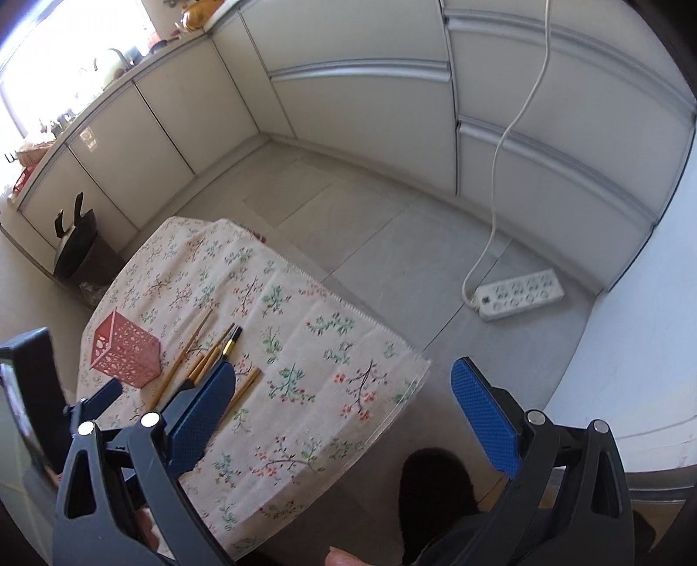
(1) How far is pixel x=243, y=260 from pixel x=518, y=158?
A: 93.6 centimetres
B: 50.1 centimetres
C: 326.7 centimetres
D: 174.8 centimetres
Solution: B: 50.1 centimetres
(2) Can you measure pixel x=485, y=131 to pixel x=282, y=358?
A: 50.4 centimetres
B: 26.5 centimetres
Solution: A: 50.4 centimetres
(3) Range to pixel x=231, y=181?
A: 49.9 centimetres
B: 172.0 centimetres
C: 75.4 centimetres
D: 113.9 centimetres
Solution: D: 113.9 centimetres
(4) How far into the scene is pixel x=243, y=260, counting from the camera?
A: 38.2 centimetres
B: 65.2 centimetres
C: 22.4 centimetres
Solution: A: 38.2 centimetres
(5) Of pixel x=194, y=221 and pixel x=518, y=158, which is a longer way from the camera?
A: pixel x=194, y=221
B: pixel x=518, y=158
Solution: A: pixel x=194, y=221
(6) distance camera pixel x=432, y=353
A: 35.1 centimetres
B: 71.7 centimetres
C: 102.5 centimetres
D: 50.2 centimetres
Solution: D: 50.2 centimetres
